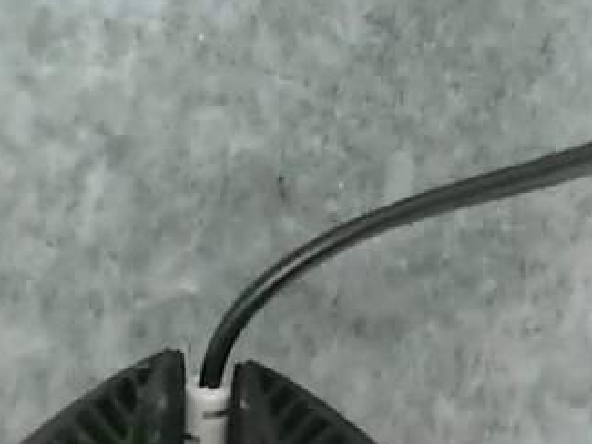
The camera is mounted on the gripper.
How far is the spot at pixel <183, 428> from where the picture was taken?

11.7cm

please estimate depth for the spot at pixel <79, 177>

14.1cm

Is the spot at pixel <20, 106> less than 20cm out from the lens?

yes

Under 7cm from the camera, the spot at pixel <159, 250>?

no

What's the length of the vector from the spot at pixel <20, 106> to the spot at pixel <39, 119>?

0.4cm

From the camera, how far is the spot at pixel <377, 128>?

15.4cm

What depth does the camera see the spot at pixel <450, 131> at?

15.7cm

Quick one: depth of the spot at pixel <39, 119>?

13.8cm

